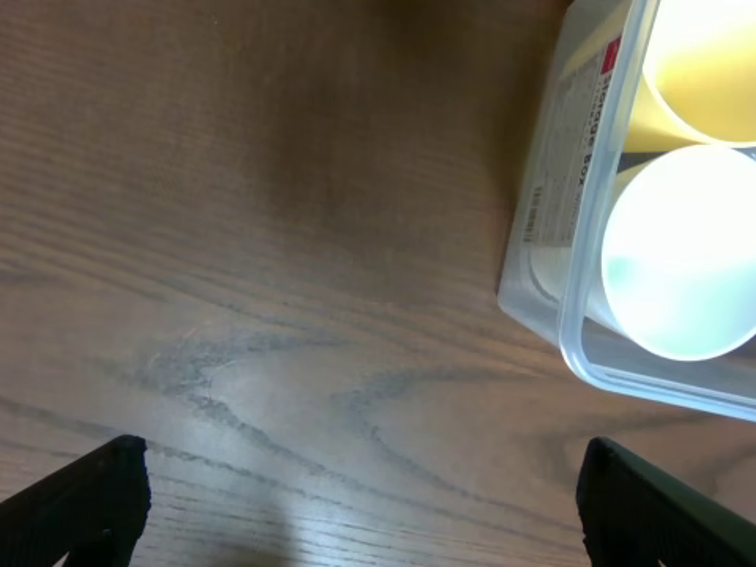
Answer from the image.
Operator: if the hand moves 28 cm straight ahead, does it still fall short of the yellow cup at x=747, y=55
Robot: Nope
Operator: lateral delta fingertips to the yellow cup at x=747, y=55
Robot: 15.4 cm to the right
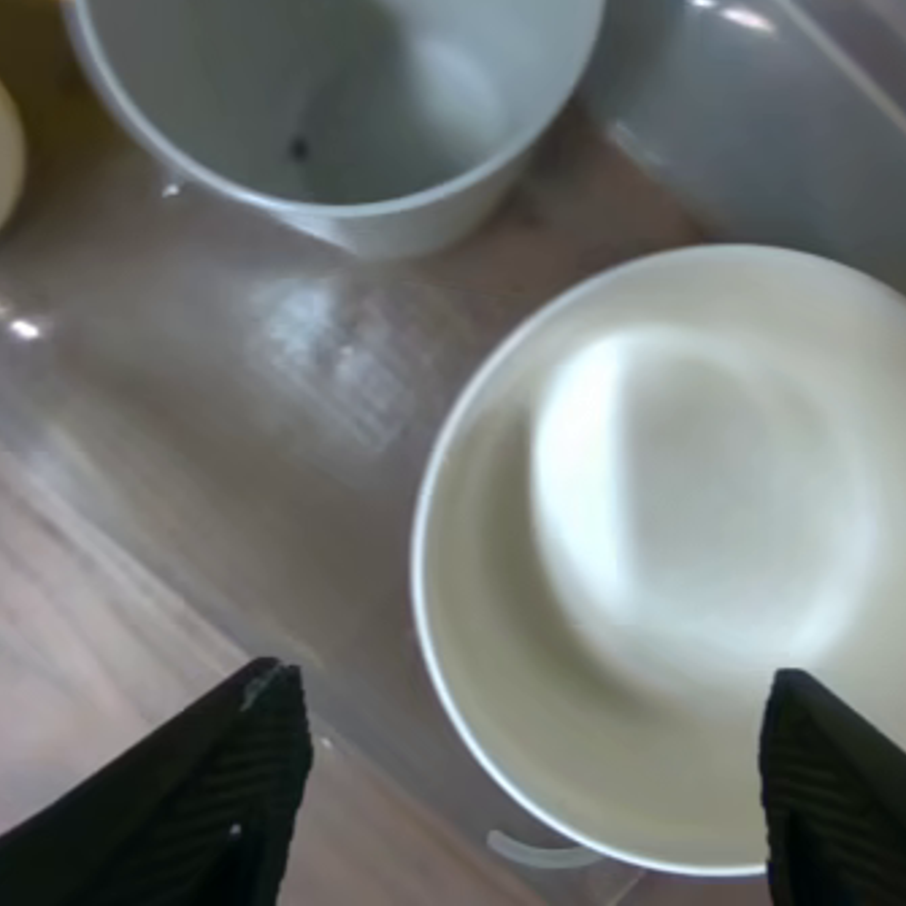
Operator: if the hand moves 20 cm straight ahead, does it still fall short of the white bowl at x=731, y=498
Robot: Nope
Operator: lateral delta fingertips to the white bowl at x=731, y=498
Robot: 4.9 cm to the right
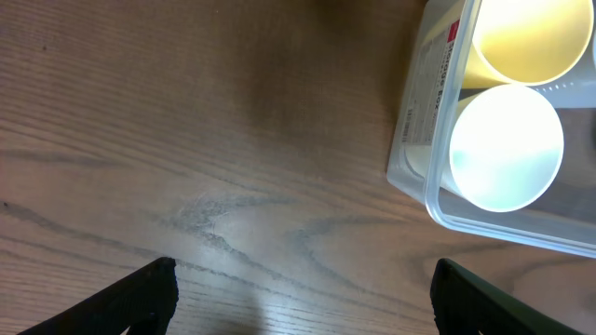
Operator: if the hand moves 30 cm straight ahead, does it still fall short of the white cup at x=501, y=167
Robot: Nope
Operator: lateral delta fingertips to the white cup at x=501, y=167
Robot: 12.9 cm to the right
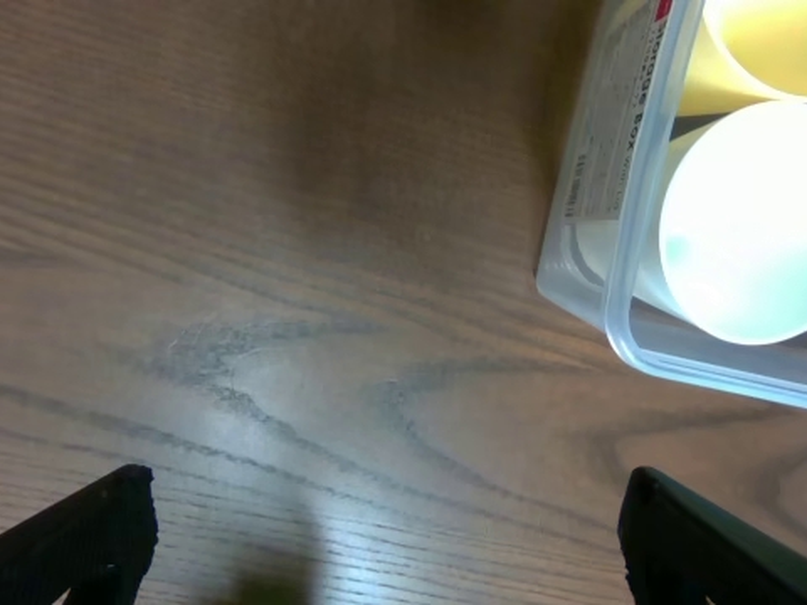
Operator: if the hand moves 18 cm straight ahead, does it still fall short of the white cup at x=764, y=229
Robot: Nope
Operator: lateral delta fingertips to the white cup at x=764, y=229
Robot: 13.0 cm to the right
